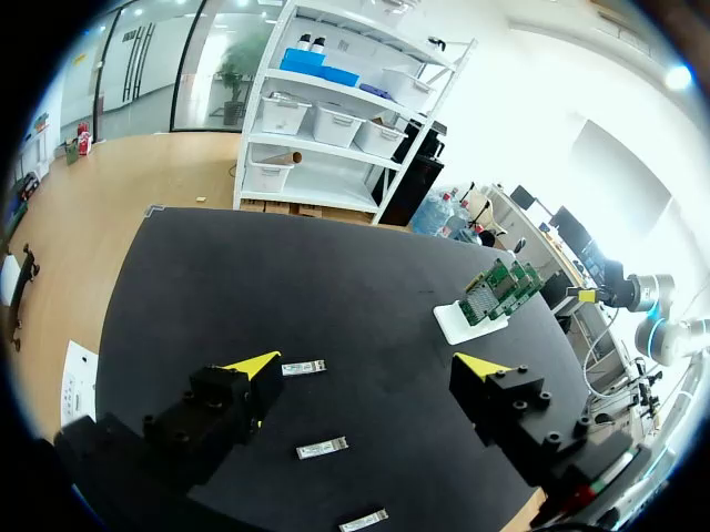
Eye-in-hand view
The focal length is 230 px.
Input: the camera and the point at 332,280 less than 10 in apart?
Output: No
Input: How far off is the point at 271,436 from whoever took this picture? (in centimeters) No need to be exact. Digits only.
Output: 18
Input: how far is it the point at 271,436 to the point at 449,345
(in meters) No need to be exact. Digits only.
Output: 0.32
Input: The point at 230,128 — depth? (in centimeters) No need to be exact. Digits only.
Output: 228
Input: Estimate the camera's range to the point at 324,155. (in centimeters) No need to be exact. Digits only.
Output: 178
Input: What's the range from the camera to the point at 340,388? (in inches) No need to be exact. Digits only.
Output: 10
